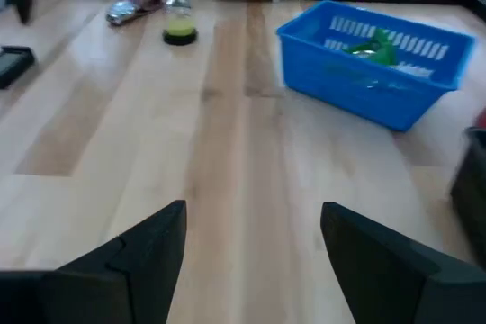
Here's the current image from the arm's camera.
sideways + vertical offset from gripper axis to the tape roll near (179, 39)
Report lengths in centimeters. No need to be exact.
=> 7 cm left, 7 cm up
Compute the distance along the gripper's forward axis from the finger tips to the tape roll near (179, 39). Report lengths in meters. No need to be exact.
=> 0.30 m
